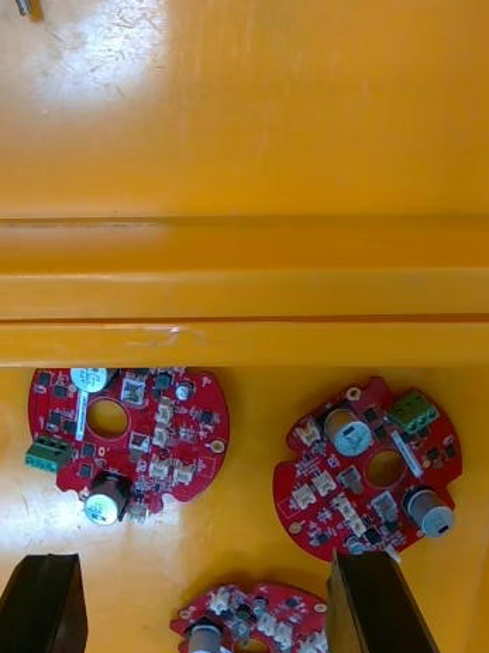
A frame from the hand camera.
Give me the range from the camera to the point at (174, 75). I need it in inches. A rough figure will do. It's about 8 in away.
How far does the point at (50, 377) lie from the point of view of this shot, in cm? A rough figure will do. 24 cm or so.
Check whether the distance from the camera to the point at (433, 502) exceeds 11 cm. yes
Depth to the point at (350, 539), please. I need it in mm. 266 mm, roughly.
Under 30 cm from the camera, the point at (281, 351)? yes
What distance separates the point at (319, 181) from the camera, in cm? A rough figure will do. It's 22 cm away.
